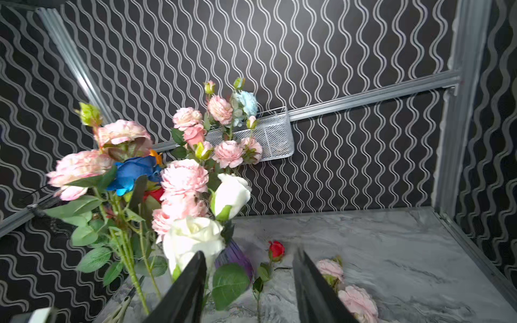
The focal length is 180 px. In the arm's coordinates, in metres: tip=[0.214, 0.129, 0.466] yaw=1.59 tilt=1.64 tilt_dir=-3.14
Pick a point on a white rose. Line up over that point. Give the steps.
White rose: pixel (192, 234)
Where the gripper would land: below the image
Gap right in the image ≈ -0.054 m
Gap up in the image ≈ 0.051 m
Image right, in the arm's axes = (cos(yaw), sin(yaw)) = (cos(1.59), sin(1.59)) = (-0.019, 1.000)
Image up, in the arm's axes = (-sin(yaw), cos(yaw)) = (-1.000, -0.019)
Move = gap right × image right + gap up × image up = -0.054 × (-0.019, 1.000) + 0.051 × (-1.000, -0.019) = (-0.050, -0.055) m
Goal = tip + move = (0.214, 0.129) + (-0.050, -0.055) = (0.164, 0.074) m
Length of the move = √((-0.050)² + (-0.055)²) = 0.074 m
Lined up before the move (within 0.02 m)? 0.074 ≥ 0.02, so no
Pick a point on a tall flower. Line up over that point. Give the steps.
Tall flower: pixel (85, 164)
Where the gripper would land: below the image
Gap right in the image ≈ -0.206 m
Gap up in the image ≈ 0.146 m
Image right, in the arm's axes = (cos(yaw), sin(yaw)) = (cos(1.59), sin(1.59)) = (-0.019, 1.000)
Image up, in the arm's axes = (-sin(yaw), cos(yaw)) = (-1.000, -0.019)
Move = gap right × image right + gap up × image up = -0.206 × (-0.019, 1.000) + 0.146 × (-1.000, -0.019) = (-0.142, -0.209) m
Goal = tip + move = (0.214, 0.129) + (-0.142, -0.209) = (0.072, -0.080) m
Length of the move = √((-0.142)² + (-0.209)²) = 0.253 m
Lined up before the move (within 0.02 m)? 0.253 ≥ 0.02, so no
